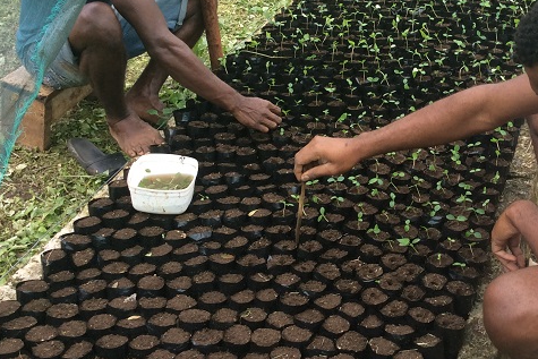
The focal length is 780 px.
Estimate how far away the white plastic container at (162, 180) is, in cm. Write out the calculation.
Edges: (126, 179), (196, 179)
True size ≈ 27.2 cm
Apparent size = 196 - 126 = 70 px
Depth = focal length × true size / apparent size = 780 × 27.2 / 70 = 303.1 cm
